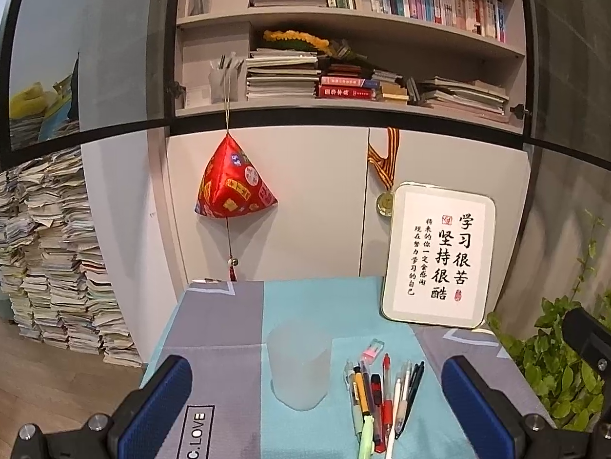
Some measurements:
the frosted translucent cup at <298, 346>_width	6.9 cm.
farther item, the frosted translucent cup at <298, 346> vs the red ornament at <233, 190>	The red ornament.
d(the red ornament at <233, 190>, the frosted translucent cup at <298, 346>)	38.6 cm.
